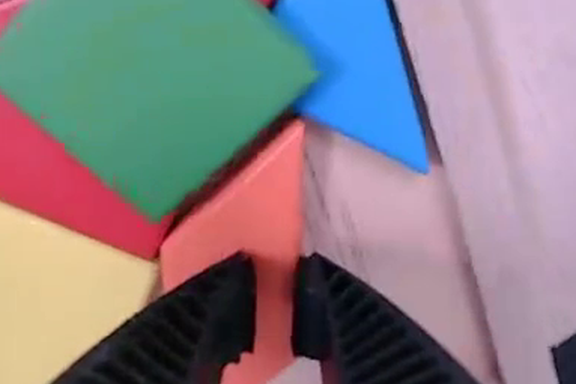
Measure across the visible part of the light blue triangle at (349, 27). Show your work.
Actual span ≈ 1.5 cm
Edges: (300, 42), (394, 15)
Span in the image = √((394 - 300)² + (42 - 15)²) = 98 px
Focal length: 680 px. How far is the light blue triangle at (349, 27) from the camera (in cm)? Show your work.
Depth = focal length × actual span / span in the image = 680 × 1.5 / 98 = 10.4 cm
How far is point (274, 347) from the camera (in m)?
0.13
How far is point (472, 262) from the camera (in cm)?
12.8
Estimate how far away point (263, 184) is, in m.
0.12
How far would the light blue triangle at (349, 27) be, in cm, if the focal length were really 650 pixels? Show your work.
Depth = focal length × actual span / span in the image = 650 × 1.5 / 98 = 9.9 cm
